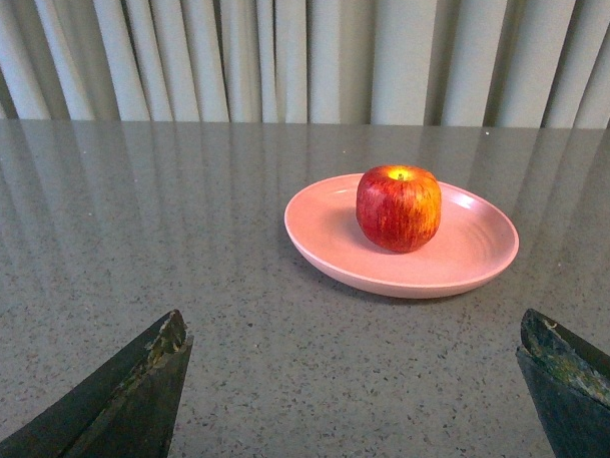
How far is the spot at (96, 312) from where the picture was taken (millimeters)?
289 millimeters

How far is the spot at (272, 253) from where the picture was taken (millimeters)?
358 millimeters

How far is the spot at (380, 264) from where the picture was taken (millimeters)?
335 millimeters

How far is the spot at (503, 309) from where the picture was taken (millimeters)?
293 millimeters

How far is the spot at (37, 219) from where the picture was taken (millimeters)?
411 millimeters

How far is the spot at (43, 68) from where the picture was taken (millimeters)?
729 millimeters

